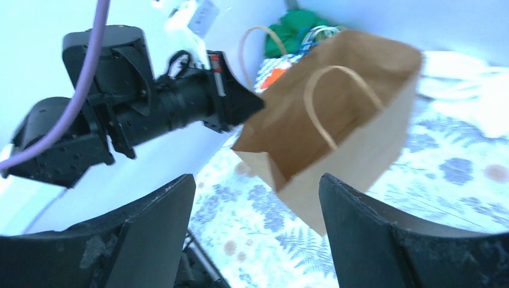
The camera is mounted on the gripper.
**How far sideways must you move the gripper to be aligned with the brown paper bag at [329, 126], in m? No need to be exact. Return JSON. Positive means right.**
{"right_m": 0.15}

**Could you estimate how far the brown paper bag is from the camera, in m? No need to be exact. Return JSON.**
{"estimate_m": 0.53}

